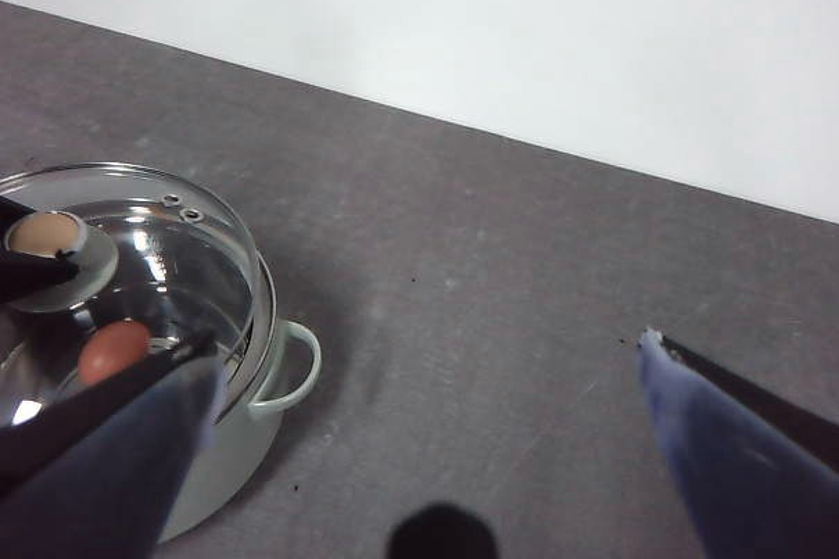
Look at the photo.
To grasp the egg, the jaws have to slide left.
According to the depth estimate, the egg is 41.9 centimetres from the camera.
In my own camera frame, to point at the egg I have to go down.
